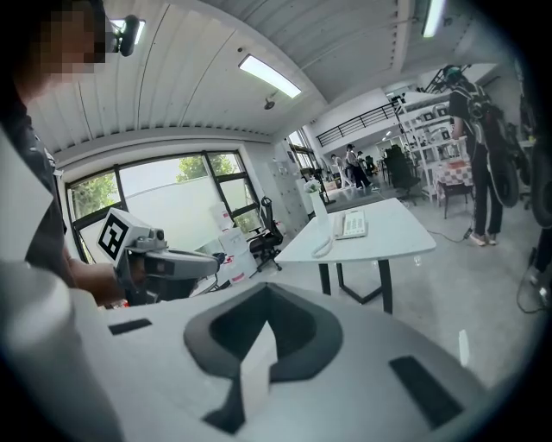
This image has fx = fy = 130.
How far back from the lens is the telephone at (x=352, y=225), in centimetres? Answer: 60.2 centimetres
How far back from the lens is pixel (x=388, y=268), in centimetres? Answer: 47.7 centimetres
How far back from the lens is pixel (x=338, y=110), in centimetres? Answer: 497.4 centimetres
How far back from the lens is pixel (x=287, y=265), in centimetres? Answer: 206.3 centimetres
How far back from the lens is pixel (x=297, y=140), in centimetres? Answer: 486.2 centimetres
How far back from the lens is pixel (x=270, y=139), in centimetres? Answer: 367.4 centimetres
